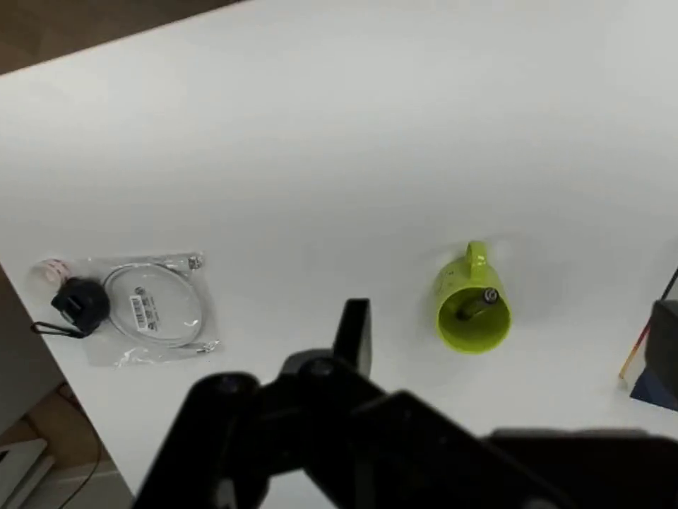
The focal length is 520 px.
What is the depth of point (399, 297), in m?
0.673
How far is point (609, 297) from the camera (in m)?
0.667
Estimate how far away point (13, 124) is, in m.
0.609
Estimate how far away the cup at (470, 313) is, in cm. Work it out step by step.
True size ≈ 11.6 cm
Endpoints: (453, 260), (484, 352)
Size in pixels = √((484 − 453)² + (352 − 260)²) = 97 px
Depth = focal length × true size / size in pixels = 520 × 11.6 / 97 = 62.2 cm
